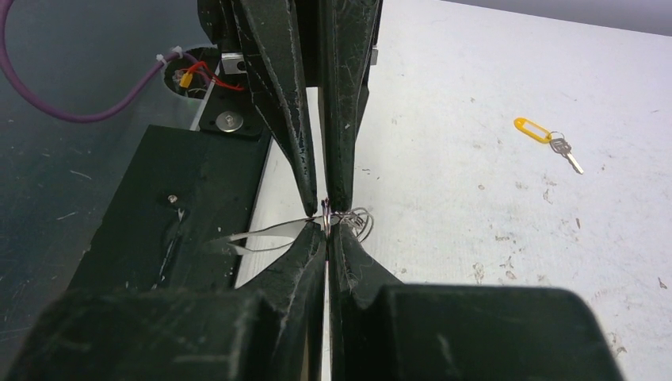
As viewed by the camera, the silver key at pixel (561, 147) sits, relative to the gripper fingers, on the right.
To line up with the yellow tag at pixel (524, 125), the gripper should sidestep right.
